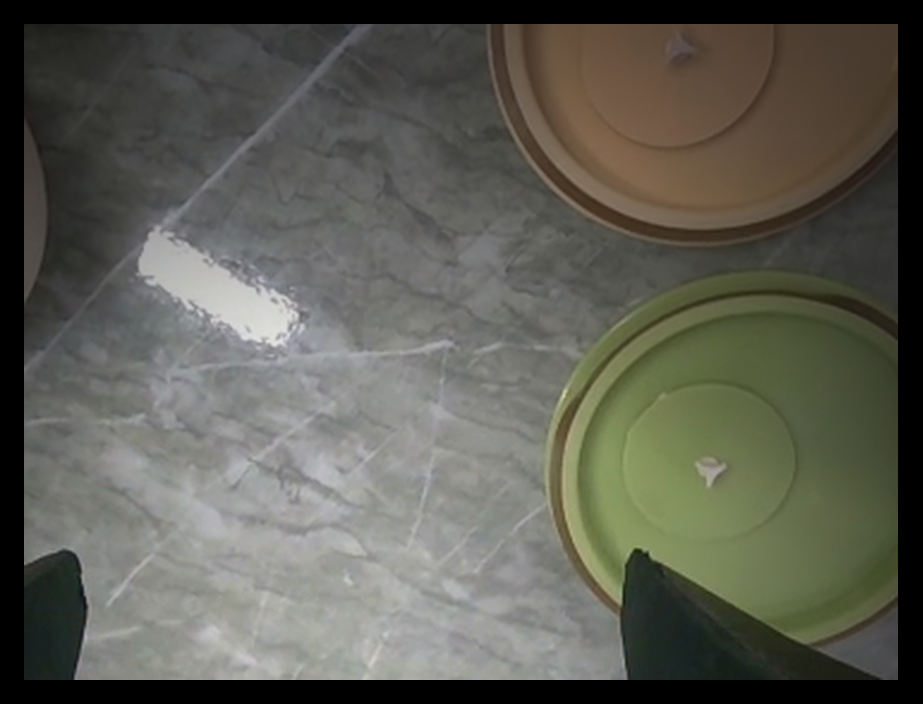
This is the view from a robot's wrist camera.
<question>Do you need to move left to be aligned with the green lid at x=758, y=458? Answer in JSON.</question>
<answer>{"result": false}</answer>
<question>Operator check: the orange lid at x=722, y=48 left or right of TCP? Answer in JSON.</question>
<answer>{"result": "right"}</answer>
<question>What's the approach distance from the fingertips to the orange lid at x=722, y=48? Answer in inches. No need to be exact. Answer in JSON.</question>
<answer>{"result_in": 6}</answer>
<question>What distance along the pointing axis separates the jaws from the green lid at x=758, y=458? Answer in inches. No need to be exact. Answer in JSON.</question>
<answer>{"result_in": 4}</answer>
